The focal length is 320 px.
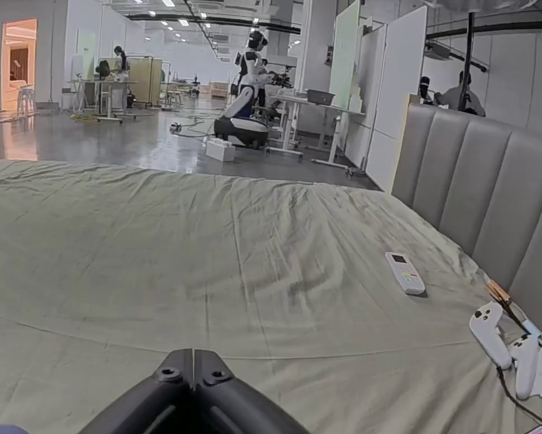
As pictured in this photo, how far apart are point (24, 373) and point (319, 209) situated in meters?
0.783

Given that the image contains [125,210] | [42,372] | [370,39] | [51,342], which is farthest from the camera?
[370,39]

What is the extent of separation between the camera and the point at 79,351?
295mm

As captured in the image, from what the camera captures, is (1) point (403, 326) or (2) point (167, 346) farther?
(1) point (403, 326)

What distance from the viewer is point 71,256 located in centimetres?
46.0

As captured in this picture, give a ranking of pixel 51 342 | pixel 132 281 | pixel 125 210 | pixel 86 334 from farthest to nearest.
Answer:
1. pixel 125 210
2. pixel 132 281
3. pixel 86 334
4. pixel 51 342

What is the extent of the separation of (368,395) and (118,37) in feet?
25.345

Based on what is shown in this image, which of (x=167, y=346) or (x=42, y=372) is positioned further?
(x=167, y=346)

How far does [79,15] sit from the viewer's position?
16.858 ft

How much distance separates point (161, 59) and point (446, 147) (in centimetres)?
657.9

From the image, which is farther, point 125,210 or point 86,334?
point 125,210

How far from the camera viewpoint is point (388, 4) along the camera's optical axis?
5450 millimetres

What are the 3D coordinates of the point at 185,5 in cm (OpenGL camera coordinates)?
(-172.0, 491.8, -608.4)

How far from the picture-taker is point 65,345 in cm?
29.4

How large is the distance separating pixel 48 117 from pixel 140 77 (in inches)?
83.77

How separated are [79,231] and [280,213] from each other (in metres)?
0.483

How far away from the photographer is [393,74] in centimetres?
291.7

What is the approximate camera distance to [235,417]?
0.224 feet

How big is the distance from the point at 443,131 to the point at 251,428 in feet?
3.299

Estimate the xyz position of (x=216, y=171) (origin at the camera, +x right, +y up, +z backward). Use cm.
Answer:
(-49.7, 42.1, -287.5)

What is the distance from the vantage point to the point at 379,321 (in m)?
0.472

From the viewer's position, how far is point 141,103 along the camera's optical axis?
602.3 cm

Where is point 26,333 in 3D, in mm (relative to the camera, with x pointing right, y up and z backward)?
(-289, -146, -286)
